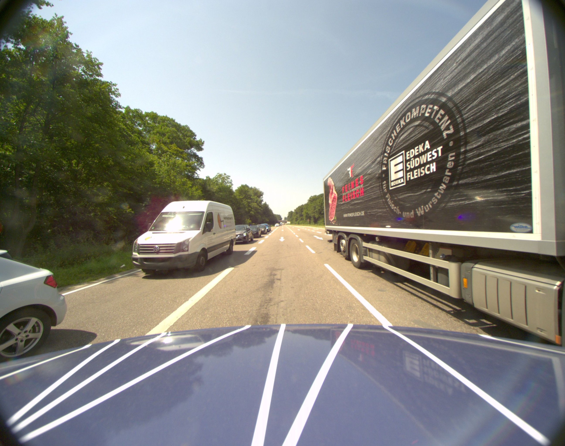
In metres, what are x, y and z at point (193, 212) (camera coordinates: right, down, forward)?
(-3.30, -0.46, 7.28)

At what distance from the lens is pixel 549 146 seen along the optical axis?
157cm

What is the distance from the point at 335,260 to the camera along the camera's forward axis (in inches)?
336

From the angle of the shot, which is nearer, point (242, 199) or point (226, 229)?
point (226, 229)

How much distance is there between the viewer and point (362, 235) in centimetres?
556

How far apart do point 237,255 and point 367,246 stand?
7.27 m

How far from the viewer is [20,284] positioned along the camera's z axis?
251cm

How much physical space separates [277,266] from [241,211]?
166 feet

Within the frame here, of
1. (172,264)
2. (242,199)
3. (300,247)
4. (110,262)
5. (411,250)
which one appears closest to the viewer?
(411,250)

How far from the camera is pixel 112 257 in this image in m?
9.59

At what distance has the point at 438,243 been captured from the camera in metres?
2.91

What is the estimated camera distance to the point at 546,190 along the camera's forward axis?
5.54 feet

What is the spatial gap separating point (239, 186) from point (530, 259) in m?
68.5

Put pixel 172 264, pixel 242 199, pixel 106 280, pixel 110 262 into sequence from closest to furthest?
pixel 172 264, pixel 106 280, pixel 110 262, pixel 242 199

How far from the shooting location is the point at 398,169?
3758 mm

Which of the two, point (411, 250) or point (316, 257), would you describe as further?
point (316, 257)

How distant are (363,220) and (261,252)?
24.0ft

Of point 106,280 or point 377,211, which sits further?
point 106,280

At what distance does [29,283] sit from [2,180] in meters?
15.7

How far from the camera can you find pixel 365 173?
16.9ft

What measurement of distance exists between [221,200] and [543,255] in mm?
43920

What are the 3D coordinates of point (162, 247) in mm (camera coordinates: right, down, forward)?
(-3508, 647, 5758)

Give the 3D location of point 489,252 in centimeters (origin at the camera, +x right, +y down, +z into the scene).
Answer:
(229, 30, 220)
